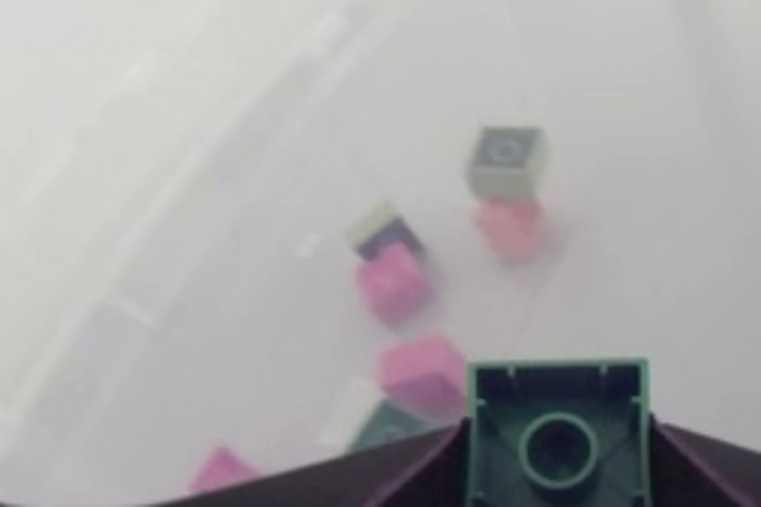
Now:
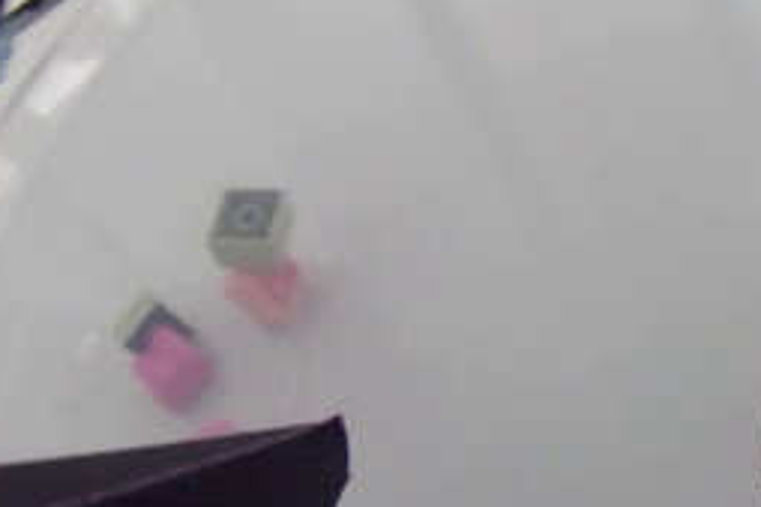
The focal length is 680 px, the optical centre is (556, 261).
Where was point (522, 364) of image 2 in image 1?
[738, 341]
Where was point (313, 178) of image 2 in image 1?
[570, 128]
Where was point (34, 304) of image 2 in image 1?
[261, 198]
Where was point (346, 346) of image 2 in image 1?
[573, 291]
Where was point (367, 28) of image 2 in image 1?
[631, 2]
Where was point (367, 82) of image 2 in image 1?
[627, 53]
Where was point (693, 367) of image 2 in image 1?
out of view
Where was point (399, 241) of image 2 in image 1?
[642, 206]
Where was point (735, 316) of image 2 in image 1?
out of view
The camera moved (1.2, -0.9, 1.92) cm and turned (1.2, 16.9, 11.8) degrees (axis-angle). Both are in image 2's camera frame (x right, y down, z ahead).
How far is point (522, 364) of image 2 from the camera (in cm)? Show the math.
Match in image 1: (738, 341)
Lens distortion: small
With the camera's turn undone = (738, 341) rotated by (-1.2, -16.9, -11.8) degrees = (548, 335)
Parallax in y = 335 - 364 = -29 px
Pixels from centre = 335 - 261 = 74 px
Depth = (focal length * move down - pixels from centre * move ahead) / parallax = (680 * (-0.9) - 74 * 1.92) / (-29) = (-612 - 142.08) / (-29) = -754.08 / (-29) = 26.0 cm
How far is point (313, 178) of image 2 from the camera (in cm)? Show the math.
Match in image 1: (570, 128)
Lens distortion: too large to triangulate
Estimated depth ~ 36.5 cm
